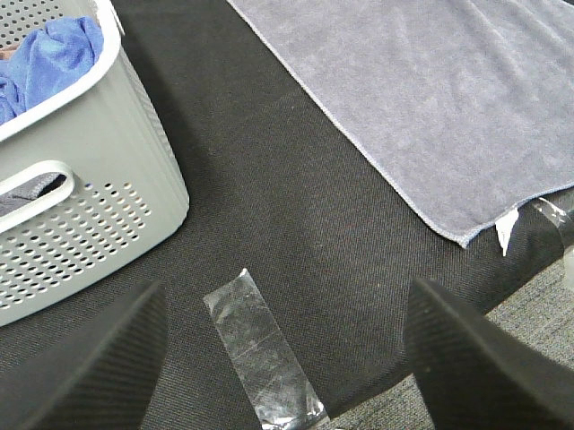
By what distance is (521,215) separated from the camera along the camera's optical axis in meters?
0.377

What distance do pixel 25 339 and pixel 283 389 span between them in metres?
0.225

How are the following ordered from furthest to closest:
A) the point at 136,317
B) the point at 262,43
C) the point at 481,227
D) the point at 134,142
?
1. the point at 262,43
2. the point at 481,227
3. the point at 134,142
4. the point at 136,317

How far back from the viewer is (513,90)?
452mm

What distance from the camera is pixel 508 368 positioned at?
7.6 cm

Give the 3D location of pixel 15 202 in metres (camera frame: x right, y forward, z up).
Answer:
(-0.173, 0.287, -0.004)

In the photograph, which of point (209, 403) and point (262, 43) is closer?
point (209, 403)

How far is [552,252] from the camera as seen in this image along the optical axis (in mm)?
360

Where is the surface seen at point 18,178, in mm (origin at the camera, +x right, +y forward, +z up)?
(-157, 263, 10)

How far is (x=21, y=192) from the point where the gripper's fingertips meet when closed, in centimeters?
23.0

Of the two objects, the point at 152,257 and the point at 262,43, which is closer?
the point at 152,257

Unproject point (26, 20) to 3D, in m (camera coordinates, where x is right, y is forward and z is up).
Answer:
(-0.310, 0.536, 0.210)

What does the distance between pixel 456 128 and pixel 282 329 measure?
0.256m

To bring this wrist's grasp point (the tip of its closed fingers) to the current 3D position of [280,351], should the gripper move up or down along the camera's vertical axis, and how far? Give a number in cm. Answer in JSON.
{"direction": "down", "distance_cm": 9.0}

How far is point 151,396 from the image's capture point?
107 millimetres

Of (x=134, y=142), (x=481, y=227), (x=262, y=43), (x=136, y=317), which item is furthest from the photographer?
(x=262, y=43)

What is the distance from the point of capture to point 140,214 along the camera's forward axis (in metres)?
0.358

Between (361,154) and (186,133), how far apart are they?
0.621 ft

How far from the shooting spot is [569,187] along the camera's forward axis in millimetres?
385

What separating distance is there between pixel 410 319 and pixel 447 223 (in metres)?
0.285

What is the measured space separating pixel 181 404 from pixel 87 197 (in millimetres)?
168

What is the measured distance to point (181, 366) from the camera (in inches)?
13.73

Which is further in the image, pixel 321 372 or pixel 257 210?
pixel 257 210

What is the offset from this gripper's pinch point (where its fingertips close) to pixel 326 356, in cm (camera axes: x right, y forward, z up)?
(3.1, 21.8, -9.1)

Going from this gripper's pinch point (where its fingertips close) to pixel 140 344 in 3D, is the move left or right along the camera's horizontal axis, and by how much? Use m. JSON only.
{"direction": "left", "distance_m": 0.032}

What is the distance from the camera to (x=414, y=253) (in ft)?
1.225

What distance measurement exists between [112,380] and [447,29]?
1.744 feet
